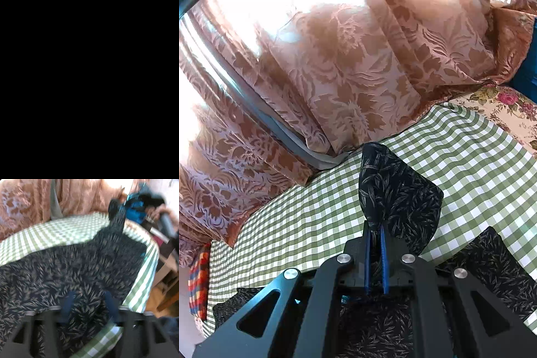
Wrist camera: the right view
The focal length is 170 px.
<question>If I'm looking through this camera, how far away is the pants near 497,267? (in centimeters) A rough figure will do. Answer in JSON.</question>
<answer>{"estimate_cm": 14}</answer>
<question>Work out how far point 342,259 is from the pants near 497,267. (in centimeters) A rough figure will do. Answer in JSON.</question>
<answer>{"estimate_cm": 22}</answer>
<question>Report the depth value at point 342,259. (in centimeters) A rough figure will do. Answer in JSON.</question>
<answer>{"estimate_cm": 8}</answer>
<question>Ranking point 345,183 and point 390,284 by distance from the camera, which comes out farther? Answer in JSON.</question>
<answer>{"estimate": "point 345,183"}</answer>
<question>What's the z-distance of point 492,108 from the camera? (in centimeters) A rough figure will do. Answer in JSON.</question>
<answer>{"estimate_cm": 30}</answer>
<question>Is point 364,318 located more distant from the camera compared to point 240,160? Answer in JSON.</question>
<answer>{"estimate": false}</answer>
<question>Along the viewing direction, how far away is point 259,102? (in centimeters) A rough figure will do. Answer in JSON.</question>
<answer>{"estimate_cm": 27}</answer>
